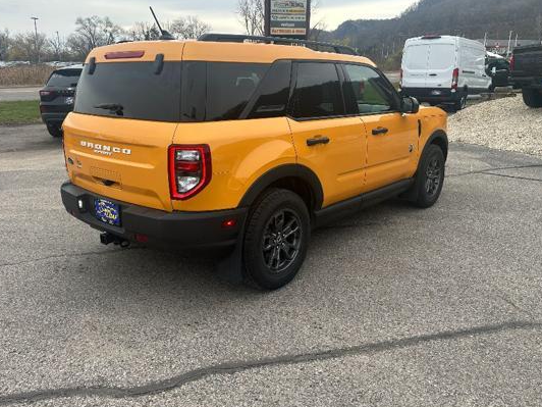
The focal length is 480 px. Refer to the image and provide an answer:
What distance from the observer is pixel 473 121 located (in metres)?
12.3

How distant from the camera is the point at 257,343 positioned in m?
2.98

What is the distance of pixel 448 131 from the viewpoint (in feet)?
38.5

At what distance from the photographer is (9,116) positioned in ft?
46.1

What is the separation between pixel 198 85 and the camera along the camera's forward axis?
10.1 ft

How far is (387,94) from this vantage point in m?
4.80

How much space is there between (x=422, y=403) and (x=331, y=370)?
1.64 feet

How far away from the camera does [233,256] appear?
11.1 feet

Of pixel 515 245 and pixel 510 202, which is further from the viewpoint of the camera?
pixel 510 202

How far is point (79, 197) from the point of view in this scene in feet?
12.0

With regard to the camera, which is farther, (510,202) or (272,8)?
(272,8)

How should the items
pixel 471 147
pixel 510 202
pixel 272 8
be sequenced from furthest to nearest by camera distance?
pixel 272 8 > pixel 471 147 > pixel 510 202

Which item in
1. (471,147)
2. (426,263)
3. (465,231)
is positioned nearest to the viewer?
(426,263)

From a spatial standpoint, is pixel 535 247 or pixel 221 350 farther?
pixel 535 247

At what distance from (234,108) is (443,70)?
12.8m

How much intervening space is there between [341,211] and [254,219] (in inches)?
46.2

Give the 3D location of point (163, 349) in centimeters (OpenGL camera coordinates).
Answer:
(-65, -88, -290)

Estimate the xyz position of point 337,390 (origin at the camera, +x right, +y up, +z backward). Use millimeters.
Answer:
(353, -986, -2556)

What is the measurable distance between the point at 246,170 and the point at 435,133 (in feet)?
10.6

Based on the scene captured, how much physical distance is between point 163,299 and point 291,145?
1.48 meters

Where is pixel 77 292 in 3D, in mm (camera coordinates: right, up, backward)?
(-1465, -672, -3608)

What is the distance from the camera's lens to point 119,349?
289 cm

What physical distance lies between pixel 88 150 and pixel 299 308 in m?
1.94
